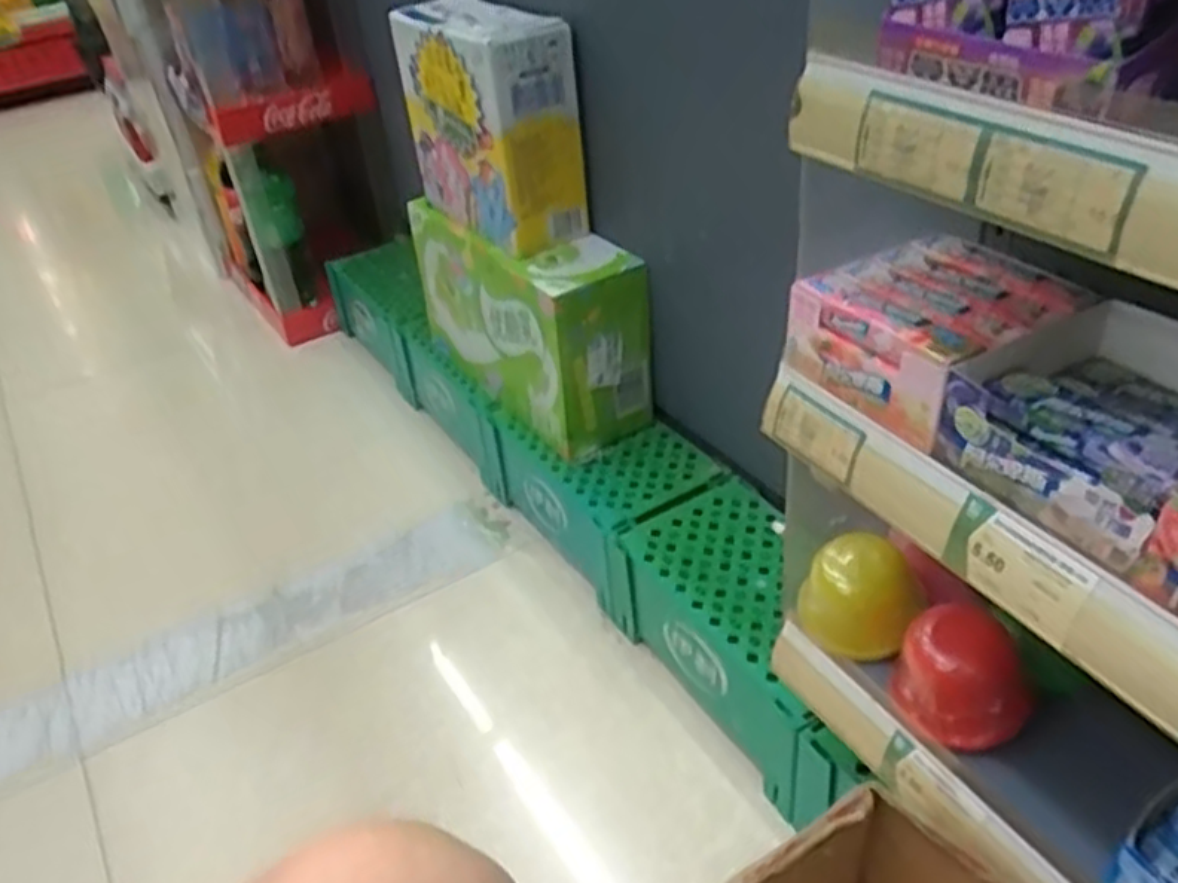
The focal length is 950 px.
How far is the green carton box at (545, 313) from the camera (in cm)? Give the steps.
Edge pixels: (410, 202), (650, 422)
Actual span: about 37.5 cm
Span in the image = sqrt((650 - 410)^2 + (422 - 202)^2) = 326 px
Depth = focal length * actual span / span in the image = 950 * 37.5 / 326 = 109.3 cm
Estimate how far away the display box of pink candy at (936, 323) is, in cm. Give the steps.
Edge pixels: (783, 356), (1093, 298)
Actual span: about 17.3 cm
Span in the image = sqrt((1093 - 783)^2 + (356 - 298)^2) = 315 px
Depth = focal length * actual span / span in the image = 950 * 17.3 / 315 = 52.2 cm
